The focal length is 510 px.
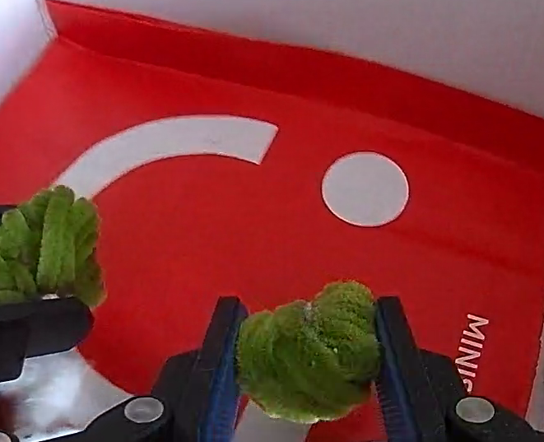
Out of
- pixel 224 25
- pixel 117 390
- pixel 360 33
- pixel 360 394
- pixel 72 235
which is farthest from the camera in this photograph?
pixel 224 25

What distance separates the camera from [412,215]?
0.180 meters

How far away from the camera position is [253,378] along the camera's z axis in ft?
0.334

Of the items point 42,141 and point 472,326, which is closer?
point 472,326

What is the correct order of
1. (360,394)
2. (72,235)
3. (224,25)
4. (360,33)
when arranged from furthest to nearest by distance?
(224,25)
(360,33)
(72,235)
(360,394)

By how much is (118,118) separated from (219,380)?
0.504ft

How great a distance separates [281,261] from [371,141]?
6.1 cm

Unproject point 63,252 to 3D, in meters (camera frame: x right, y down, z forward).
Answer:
(-0.054, 0.009, 0.125)

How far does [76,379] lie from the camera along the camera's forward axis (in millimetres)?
146

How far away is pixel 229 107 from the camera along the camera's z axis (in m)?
0.212

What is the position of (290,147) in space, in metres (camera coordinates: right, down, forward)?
(0.007, -0.029, 0.200)

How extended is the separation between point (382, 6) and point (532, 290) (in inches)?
4.45

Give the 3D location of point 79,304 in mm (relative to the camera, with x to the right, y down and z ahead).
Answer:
(-51, 22, 126)

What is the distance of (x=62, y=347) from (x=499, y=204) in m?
0.156

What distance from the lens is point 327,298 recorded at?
111 millimetres

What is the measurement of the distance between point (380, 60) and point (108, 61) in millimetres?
133

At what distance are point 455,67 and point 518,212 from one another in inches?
2.35

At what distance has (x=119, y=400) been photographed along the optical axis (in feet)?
0.494

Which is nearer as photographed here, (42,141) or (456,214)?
(456,214)

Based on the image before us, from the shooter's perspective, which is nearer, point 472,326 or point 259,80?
point 472,326

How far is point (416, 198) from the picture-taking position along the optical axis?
0.600 ft

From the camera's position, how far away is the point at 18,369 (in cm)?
10.9

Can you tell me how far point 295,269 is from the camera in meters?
0.174
